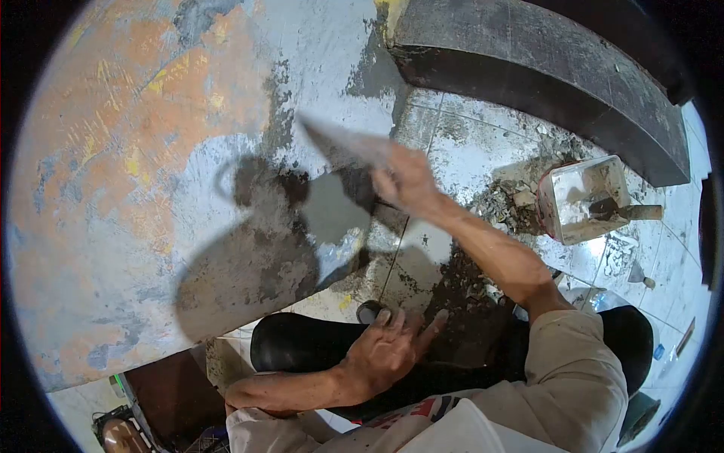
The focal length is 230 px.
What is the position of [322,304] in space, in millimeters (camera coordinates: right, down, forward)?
(-141, 245, 748)

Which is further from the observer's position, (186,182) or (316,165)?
(316,165)

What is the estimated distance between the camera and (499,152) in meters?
0.502

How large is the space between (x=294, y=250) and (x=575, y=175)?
2.270 feet

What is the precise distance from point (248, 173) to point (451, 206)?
0.928 feet

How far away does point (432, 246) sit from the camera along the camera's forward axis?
23.28 inches

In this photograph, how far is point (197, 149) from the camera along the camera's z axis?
0.172 meters

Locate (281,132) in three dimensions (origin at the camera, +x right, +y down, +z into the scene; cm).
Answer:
(-10.6, -12.7, 26.7)

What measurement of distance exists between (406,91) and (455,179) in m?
0.291

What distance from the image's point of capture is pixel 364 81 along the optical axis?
1.282 feet

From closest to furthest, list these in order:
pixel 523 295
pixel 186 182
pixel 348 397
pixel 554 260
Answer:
1. pixel 186 182
2. pixel 348 397
3. pixel 523 295
4. pixel 554 260

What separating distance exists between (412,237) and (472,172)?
23.7 centimetres

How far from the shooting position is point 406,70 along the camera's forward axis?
48.6cm

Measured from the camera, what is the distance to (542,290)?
261 millimetres

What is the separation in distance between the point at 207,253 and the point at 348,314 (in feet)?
1.827

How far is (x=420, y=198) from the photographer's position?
0.307 metres

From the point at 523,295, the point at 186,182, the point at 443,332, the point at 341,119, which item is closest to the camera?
the point at 186,182

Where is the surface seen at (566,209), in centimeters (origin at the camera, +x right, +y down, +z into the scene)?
(50.0, -5.3, 40.9)

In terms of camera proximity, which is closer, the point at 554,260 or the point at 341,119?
the point at 341,119

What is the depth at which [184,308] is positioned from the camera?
0.201 metres

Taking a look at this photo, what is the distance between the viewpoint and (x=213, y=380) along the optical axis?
1.291 meters

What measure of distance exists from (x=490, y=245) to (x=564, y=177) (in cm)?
37.6
